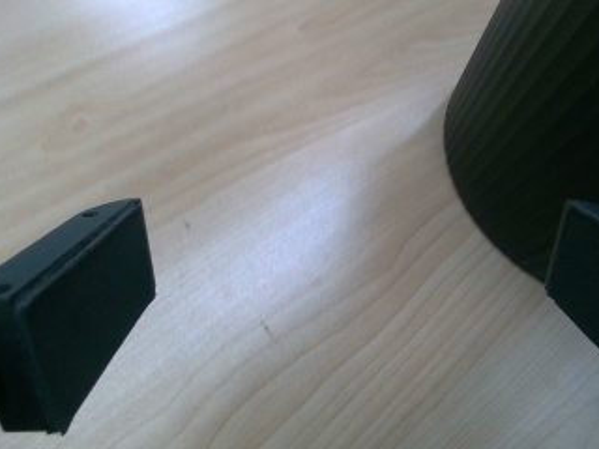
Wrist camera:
Operator: Depth to point (377, 279), please.
Robot: Roughly 0.221 meters
Operator: In this picture, how far from the camera is point (251, 115)?
Robot: Roughly 0.257 meters
Operator: What's the distance from my viewpoint to point (103, 43)?
Robot: Roughly 0.270 meters
Operator: Can you tell how far point (292, 393) is from the camera?
Robot: Roughly 0.198 meters
